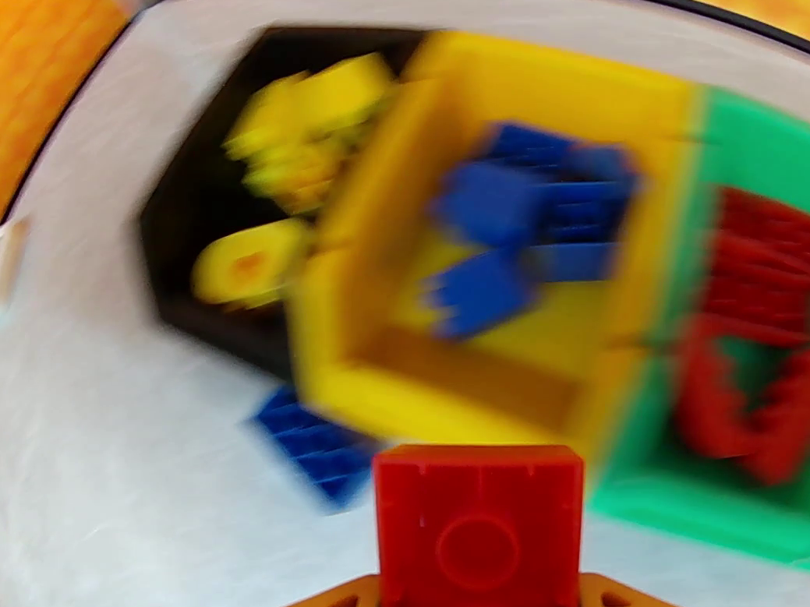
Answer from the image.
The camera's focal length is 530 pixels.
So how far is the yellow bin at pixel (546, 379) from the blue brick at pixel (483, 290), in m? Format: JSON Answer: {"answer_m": 0.049}
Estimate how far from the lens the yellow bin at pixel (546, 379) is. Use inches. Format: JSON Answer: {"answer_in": 9.4}
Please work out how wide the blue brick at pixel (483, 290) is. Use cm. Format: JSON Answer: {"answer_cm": 3.9}
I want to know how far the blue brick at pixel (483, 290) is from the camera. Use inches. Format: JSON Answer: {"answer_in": 9.4}
